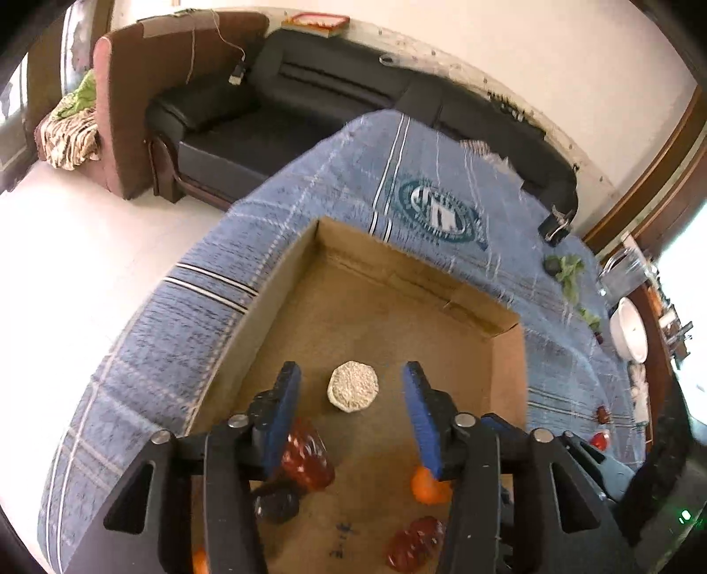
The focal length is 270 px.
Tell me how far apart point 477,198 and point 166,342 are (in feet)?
1.51

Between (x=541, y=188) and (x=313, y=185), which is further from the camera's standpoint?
(x=541, y=188)

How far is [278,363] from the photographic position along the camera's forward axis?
0.17 meters

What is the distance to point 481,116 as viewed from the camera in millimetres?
928

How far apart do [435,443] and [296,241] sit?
5.74 inches

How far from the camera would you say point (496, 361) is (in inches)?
8.79

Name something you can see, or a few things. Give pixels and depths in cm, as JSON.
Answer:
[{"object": "dark red fruit", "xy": [309, 459], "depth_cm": 11.8}, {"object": "orange", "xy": [426, 485], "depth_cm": 13.1}]

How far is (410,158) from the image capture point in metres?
0.39

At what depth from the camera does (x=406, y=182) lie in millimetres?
341

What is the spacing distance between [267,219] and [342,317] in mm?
106

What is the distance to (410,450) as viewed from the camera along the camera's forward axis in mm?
160

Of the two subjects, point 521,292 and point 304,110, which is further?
point 304,110

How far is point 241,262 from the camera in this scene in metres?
0.19

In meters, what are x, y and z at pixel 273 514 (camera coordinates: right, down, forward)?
(-0.041, 0.112, 0.102)

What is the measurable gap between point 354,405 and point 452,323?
0.12m

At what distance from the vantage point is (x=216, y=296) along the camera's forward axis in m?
0.17

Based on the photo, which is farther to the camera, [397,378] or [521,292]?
[521,292]

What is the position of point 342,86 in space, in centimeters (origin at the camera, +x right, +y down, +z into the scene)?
(-4.4, -96.7, 97.5)
